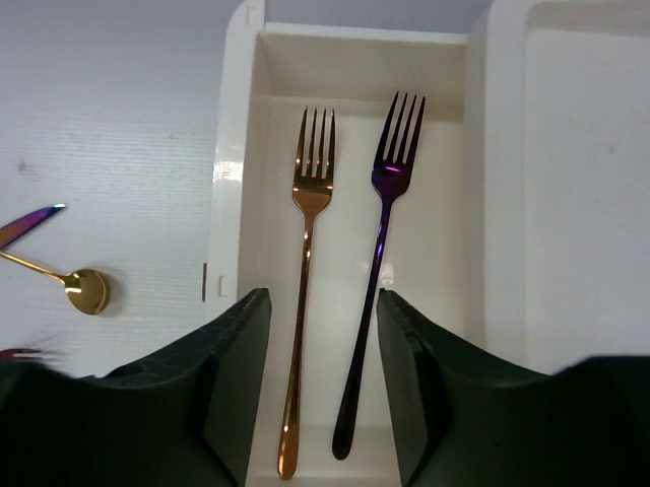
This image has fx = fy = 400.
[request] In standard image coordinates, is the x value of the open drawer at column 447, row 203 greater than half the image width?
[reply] Yes
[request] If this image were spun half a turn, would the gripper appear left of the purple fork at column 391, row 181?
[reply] No
